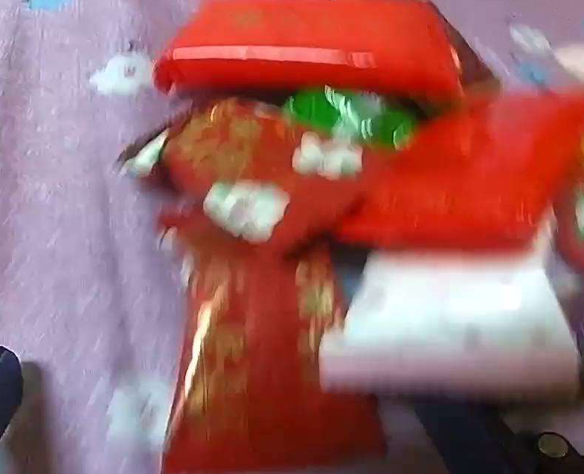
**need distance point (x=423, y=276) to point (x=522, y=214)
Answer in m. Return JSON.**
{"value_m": 0.026}

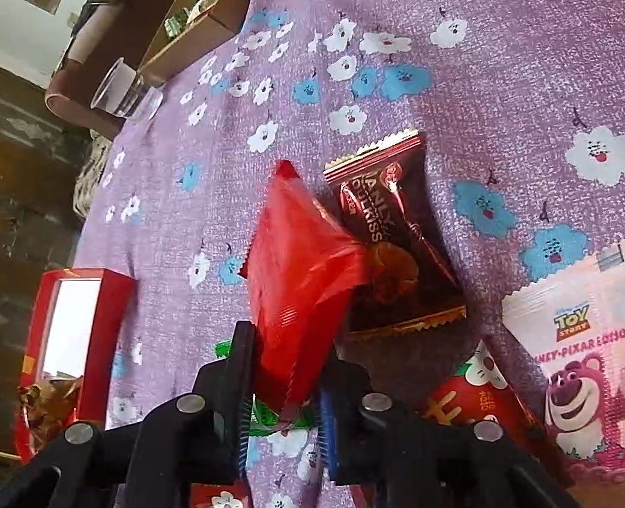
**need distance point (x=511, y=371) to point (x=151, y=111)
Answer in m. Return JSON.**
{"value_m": 0.438}

